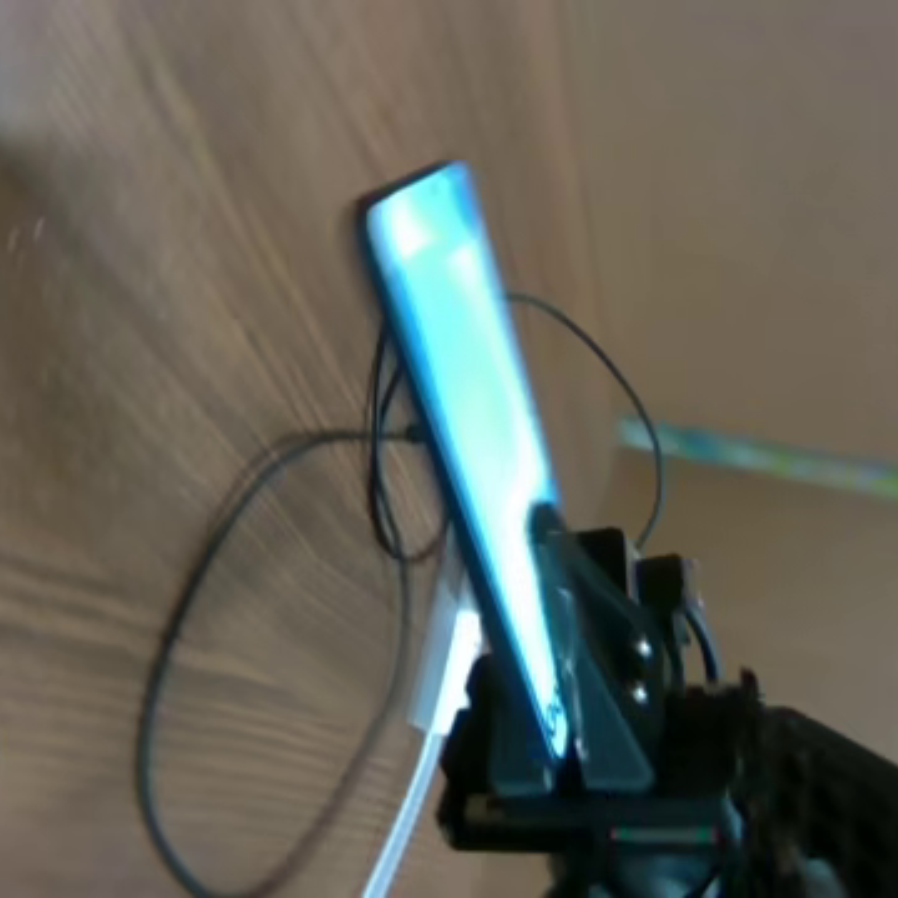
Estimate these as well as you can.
Relative to where the gripper currently aims, the phone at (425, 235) lies 1.3 cm right and 3.5 cm up.
By my estimate, the phone is 18.2 cm from the camera.
